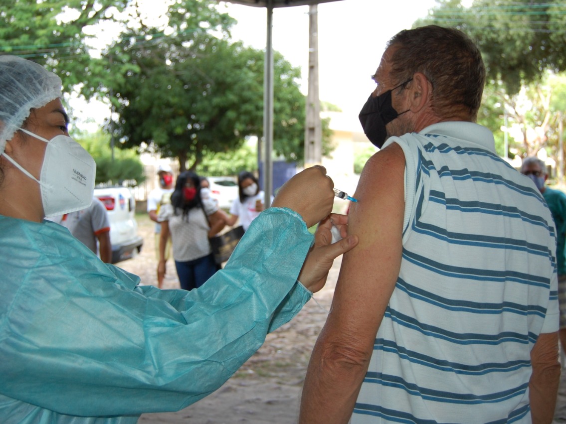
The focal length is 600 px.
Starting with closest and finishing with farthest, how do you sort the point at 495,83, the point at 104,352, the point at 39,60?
1. the point at 104,352
2. the point at 39,60
3. the point at 495,83

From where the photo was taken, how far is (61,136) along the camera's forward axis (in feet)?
4.92

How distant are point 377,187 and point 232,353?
0.58 metres

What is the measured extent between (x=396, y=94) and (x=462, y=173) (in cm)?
34

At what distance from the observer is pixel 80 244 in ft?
4.16

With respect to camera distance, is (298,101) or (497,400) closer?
(497,400)

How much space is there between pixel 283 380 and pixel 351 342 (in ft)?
13.5

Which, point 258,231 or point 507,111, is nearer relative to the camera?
point 258,231

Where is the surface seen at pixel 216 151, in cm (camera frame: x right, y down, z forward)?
(-246, -224, 2200)

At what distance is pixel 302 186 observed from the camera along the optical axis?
144 centimetres

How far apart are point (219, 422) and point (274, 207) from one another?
3.44 meters

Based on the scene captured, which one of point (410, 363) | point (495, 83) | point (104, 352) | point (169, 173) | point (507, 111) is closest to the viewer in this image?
point (104, 352)

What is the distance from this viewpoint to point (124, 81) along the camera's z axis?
1608cm

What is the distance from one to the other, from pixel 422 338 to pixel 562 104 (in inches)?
1574

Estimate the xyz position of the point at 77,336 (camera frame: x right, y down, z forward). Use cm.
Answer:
(-39, 23, 113)

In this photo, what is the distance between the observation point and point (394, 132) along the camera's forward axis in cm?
183

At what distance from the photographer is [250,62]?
68.6ft

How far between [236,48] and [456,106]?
19808mm

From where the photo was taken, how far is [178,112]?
2051 centimetres

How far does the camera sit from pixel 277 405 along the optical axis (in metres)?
4.80

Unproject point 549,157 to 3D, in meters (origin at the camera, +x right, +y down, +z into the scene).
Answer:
(22.58, -4.61, 51.36)

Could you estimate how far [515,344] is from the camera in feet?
5.43

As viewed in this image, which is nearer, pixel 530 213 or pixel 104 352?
pixel 104 352
